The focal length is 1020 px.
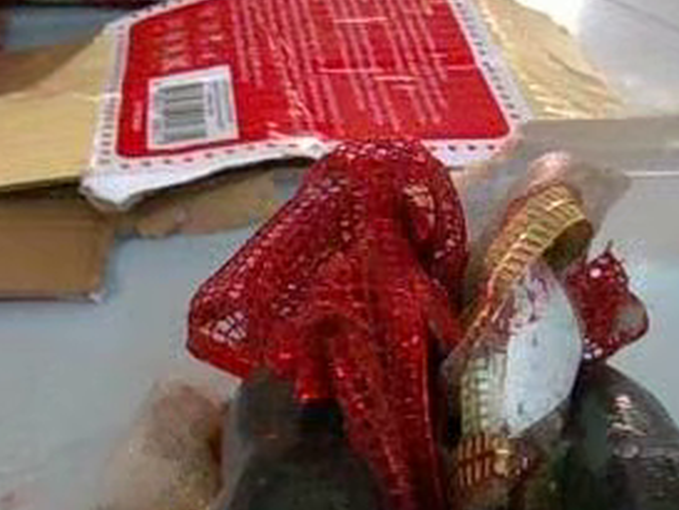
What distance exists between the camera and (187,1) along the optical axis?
0.829 feet

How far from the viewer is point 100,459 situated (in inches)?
5.15

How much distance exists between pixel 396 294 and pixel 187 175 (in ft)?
0.343

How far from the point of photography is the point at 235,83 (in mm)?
213

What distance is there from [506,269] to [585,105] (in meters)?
0.140

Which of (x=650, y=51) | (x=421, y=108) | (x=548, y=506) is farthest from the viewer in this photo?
(x=650, y=51)

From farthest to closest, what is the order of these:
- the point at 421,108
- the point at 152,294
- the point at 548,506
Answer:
1. the point at 421,108
2. the point at 152,294
3. the point at 548,506

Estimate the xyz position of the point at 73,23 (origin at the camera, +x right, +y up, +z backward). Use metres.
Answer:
(-0.073, 0.063, -0.283)

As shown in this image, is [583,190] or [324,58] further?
[324,58]

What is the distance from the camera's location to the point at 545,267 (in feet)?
0.282

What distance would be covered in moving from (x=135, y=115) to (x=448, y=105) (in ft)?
0.207

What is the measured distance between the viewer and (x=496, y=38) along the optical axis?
233 millimetres

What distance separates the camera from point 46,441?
0.135 meters

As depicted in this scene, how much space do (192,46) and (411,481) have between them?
0.171 metres

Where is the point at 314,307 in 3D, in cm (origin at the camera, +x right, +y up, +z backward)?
(-0.2, -0.4, -8.5)

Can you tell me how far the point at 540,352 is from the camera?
0.266 feet

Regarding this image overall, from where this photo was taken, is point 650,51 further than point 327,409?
Yes

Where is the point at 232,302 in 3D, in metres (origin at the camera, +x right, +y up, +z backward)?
(-0.011, -0.005, -0.106)

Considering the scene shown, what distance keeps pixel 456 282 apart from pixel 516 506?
22 mm

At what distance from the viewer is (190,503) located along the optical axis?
0.121m

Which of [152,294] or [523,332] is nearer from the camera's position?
[523,332]

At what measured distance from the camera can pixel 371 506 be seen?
7.1cm
